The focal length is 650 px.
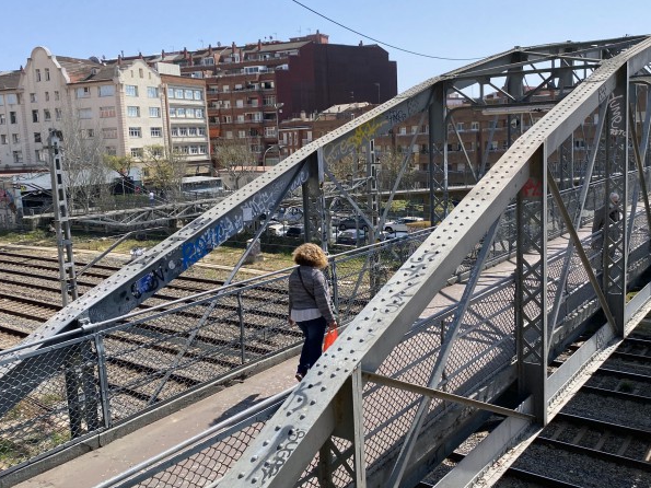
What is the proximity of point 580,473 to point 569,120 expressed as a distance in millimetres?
6462

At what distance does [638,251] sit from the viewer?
32.9 ft

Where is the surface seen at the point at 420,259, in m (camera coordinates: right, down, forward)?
(0.63, 0.10, 4.27)

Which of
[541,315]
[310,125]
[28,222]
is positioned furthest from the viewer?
[310,125]

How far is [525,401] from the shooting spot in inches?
241

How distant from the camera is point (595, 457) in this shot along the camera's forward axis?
10413 millimetres

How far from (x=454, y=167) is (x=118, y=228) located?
2954 cm

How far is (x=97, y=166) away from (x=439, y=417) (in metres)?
42.0

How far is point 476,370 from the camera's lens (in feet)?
19.4

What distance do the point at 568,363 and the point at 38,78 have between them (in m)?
67.6

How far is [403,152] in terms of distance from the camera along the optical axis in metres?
48.9

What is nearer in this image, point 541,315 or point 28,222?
point 541,315

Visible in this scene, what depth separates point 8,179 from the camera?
4222cm

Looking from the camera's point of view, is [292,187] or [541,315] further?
[292,187]

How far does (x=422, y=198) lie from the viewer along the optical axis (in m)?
47.7

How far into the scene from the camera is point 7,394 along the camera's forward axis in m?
5.87

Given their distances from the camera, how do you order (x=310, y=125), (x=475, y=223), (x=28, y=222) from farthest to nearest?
(x=310, y=125) > (x=28, y=222) > (x=475, y=223)

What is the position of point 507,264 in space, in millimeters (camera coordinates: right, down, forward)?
(3504, 390, 12450)

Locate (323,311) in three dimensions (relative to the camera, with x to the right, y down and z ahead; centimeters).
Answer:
(-2, 67, 650)

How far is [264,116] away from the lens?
78198 millimetres

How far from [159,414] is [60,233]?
5999 mm

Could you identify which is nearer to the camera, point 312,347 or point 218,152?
point 312,347

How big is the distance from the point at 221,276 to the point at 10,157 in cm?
5425
